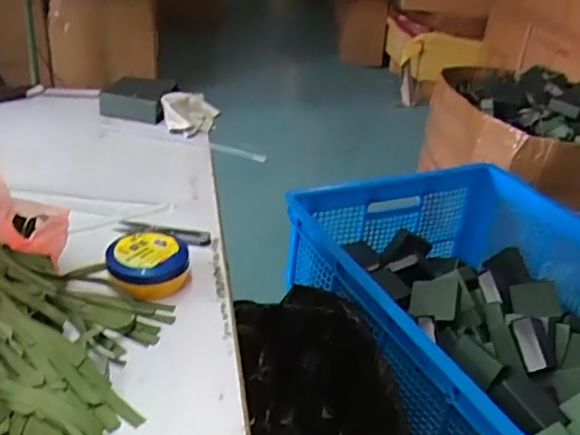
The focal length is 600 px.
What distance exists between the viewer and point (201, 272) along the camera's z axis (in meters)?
0.575

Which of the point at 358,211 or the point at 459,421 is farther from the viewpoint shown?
the point at 358,211

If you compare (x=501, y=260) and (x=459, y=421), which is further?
(x=501, y=260)

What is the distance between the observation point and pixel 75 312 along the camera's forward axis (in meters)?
0.492

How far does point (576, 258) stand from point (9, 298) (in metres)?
1.169

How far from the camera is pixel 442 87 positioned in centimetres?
191.0

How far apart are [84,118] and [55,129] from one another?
0.046m

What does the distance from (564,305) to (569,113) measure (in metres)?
0.793

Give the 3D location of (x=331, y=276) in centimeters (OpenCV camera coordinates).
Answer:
(7.6, 10.7, 108.2)

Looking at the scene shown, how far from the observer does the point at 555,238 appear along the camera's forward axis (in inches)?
53.28

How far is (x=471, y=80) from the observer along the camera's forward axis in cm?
209.0

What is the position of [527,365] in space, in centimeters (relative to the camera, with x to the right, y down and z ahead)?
(40.6, 25.3, 100.4)

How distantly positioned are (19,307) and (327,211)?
0.852 metres

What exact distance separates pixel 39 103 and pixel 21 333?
0.524 metres

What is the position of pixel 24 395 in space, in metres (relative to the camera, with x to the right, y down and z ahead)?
(-0.178, 0.120, 0.401)

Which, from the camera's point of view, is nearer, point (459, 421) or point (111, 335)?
point (111, 335)

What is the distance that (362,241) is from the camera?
4.414ft

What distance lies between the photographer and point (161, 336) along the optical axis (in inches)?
19.49

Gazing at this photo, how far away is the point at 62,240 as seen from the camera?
50.9cm

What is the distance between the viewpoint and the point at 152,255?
535mm

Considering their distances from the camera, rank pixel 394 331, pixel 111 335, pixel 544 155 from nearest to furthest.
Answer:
pixel 111 335 < pixel 394 331 < pixel 544 155

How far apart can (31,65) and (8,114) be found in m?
1.888

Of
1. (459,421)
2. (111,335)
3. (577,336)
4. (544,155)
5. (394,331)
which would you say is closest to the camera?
(111,335)
